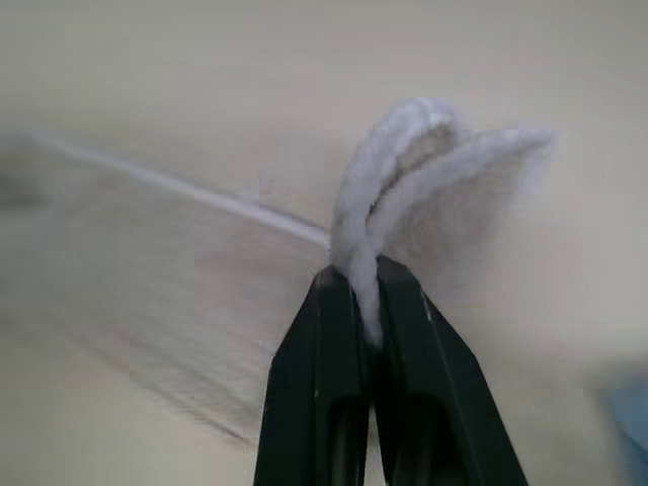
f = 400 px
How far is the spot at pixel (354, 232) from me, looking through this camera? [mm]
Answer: roughly 80 millimetres
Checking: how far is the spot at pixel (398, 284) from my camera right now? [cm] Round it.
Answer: roughly 7 centimetres
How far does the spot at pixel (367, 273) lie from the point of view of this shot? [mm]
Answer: roughly 75 millimetres
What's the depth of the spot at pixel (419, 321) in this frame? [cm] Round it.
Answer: roughly 7 centimetres
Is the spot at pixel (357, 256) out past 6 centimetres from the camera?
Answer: yes
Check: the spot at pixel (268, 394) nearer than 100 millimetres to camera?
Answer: yes
